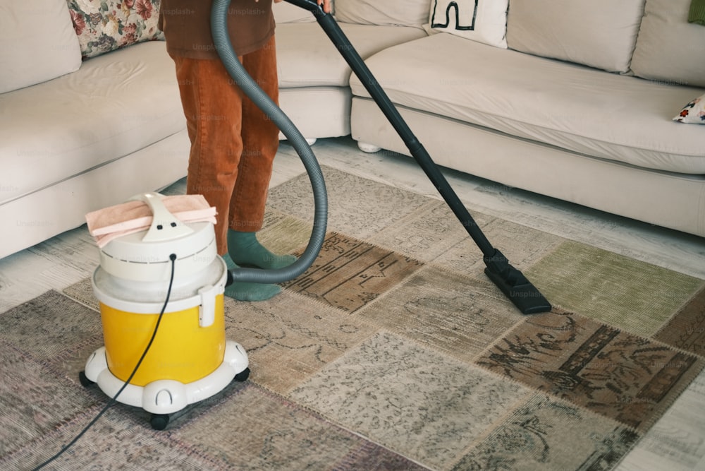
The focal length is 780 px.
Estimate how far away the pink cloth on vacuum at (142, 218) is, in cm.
163.2
